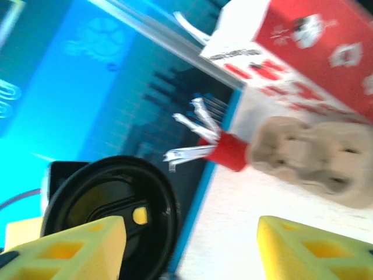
What forward distance along the approach axis separates the fingertips from the pulp cup carrier seen at (315, 152), in mm? Digits only.
Answer:
237
What forward distance along the approach axis separates the fingertips from the lid seen at (111, 210), in mm? Digits only.
Answer:
47
How far should the hand move laterally to line up with the lid seen at (111, 210), in mm? Digits only. Use signs: + is right.
Answer:
-52
